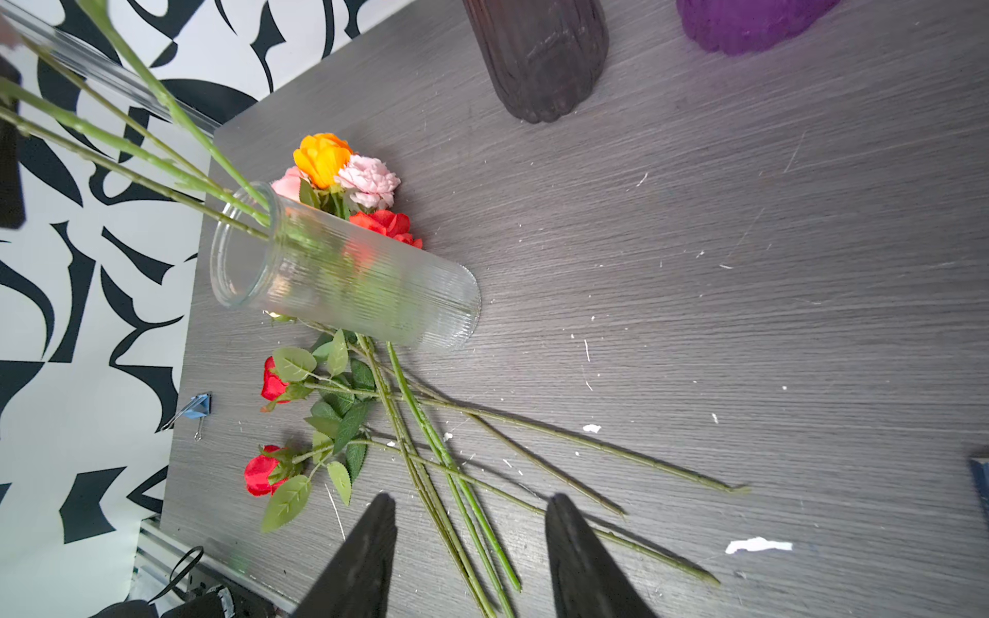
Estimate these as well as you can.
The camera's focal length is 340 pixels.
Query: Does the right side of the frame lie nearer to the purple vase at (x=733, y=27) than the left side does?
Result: yes
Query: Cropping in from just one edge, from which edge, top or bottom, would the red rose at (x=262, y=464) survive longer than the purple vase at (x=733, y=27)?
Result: top
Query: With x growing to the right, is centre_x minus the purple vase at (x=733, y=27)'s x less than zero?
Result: yes
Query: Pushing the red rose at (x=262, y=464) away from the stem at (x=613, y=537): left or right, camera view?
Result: left
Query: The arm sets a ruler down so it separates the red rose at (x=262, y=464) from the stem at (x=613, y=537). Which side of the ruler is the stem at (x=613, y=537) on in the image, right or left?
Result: right
